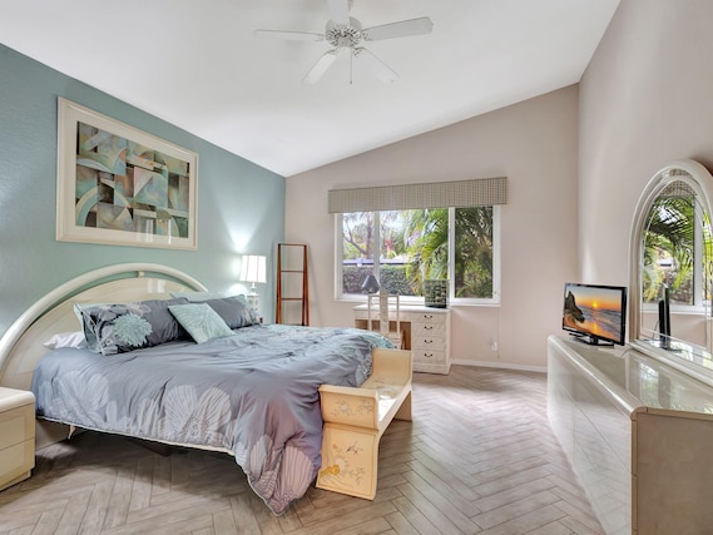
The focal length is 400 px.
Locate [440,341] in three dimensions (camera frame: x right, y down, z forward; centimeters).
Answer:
(91, 80, 432)

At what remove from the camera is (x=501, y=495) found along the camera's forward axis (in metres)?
2.04

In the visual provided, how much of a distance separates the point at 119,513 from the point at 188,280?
2131 millimetres

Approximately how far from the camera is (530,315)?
14.6 ft

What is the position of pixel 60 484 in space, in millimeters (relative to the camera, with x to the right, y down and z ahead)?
(-1576, 1153, 2085)

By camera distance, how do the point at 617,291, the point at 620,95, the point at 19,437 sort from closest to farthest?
the point at 19,437 → the point at 617,291 → the point at 620,95

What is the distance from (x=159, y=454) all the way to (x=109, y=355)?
678mm

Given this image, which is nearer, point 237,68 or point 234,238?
point 237,68

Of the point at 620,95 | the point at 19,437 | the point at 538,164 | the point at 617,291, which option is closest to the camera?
the point at 19,437

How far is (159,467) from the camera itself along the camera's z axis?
2258mm

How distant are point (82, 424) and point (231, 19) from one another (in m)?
2.54

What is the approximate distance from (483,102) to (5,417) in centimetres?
465

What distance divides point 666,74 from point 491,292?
277 centimetres

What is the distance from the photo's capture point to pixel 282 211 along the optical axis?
543 cm

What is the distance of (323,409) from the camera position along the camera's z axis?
80.1 inches

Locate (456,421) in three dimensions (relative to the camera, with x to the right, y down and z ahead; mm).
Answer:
(750, 1156, 2976)

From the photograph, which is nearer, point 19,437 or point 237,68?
point 19,437

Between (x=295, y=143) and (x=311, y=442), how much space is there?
340cm

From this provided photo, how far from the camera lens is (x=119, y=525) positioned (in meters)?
1.77

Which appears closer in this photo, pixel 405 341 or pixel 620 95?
pixel 620 95

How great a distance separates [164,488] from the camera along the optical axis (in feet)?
6.78

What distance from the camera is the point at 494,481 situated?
7.10 feet

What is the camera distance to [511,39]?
3222 mm
